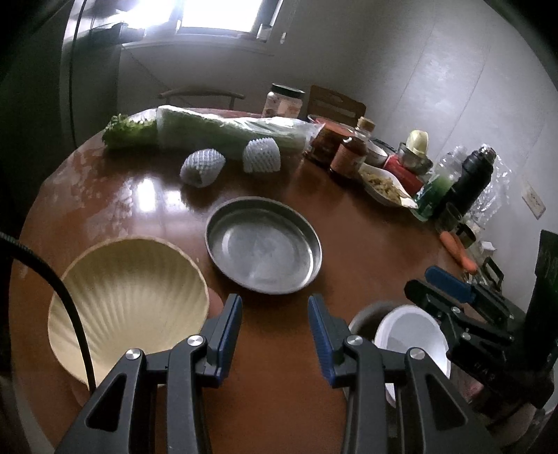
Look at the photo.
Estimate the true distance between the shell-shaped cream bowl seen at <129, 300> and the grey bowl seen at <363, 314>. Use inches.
Close to 8.6 inches.
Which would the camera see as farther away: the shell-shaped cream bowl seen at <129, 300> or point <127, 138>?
It's point <127, 138>.
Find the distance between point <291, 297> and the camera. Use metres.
Its depth is about 0.225 metres.
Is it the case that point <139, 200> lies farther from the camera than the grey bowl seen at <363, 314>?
yes
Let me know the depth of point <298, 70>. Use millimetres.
Roughly 1006 millimetres.
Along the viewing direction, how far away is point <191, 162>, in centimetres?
I'd estimate 26.2 centimetres.
